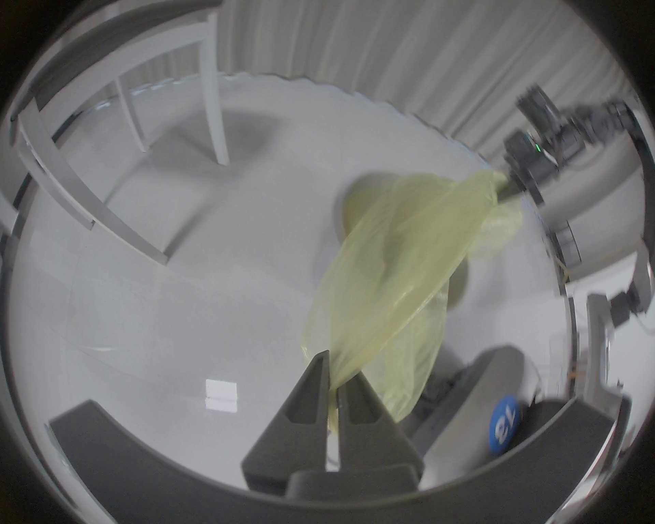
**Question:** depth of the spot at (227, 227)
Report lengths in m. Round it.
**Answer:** About 0.39 metres

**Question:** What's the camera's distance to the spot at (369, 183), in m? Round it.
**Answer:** About 0.57 metres

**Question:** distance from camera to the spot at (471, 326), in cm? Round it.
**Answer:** About 49 centimetres

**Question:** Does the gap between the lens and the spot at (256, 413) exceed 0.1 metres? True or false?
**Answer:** True

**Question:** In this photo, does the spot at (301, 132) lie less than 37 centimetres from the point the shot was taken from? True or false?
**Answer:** False

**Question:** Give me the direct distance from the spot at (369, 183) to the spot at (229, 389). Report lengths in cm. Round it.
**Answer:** About 69 centimetres

